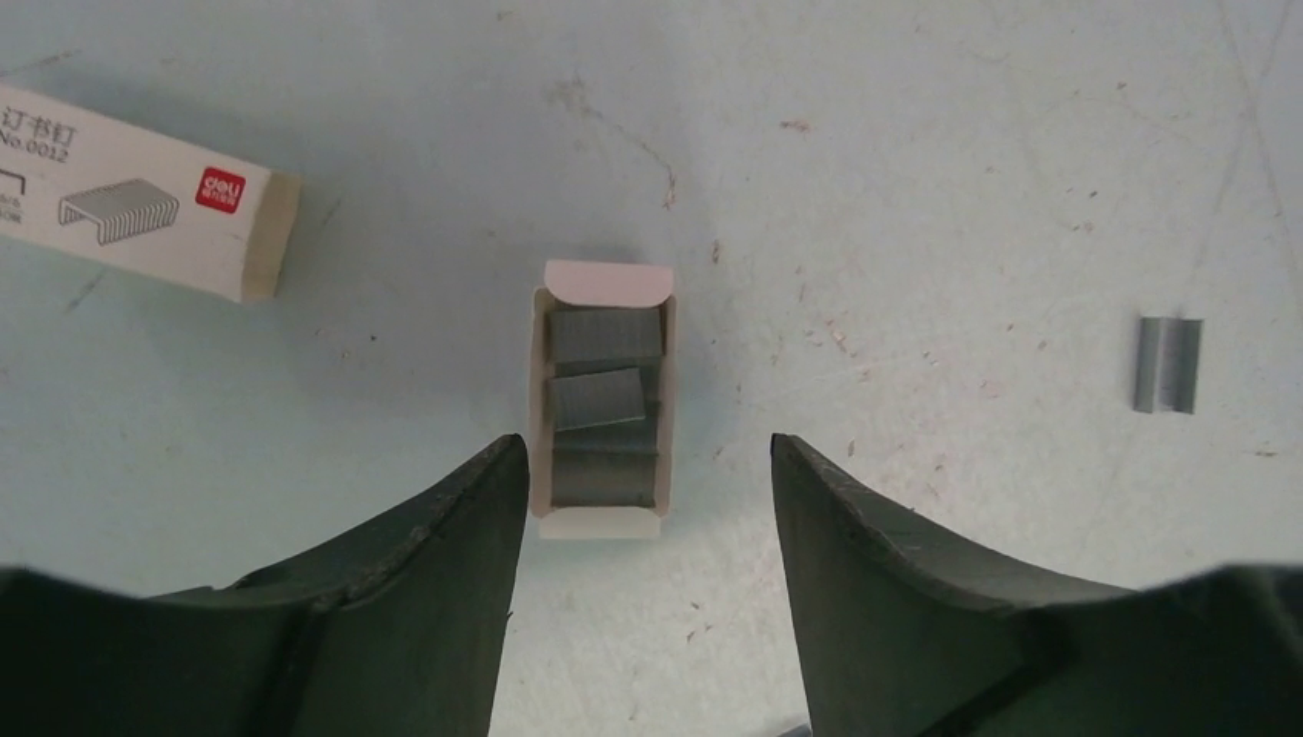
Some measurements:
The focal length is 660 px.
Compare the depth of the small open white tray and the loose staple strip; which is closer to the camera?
small open white tray
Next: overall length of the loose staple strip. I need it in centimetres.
2.6
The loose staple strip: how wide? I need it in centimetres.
1.6
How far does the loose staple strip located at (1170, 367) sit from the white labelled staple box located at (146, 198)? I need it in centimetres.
25.4
